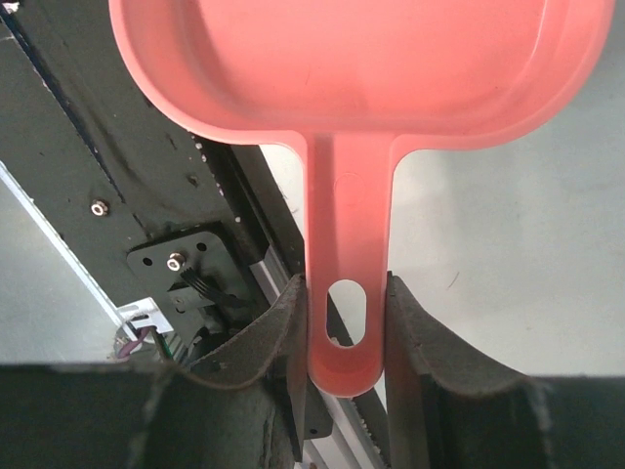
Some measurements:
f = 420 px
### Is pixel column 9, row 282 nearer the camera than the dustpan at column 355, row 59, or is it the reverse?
the dustpan at column 355, row 59

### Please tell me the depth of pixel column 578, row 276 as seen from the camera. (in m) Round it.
0.24 meters

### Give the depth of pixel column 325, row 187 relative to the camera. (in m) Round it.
0.12 meters

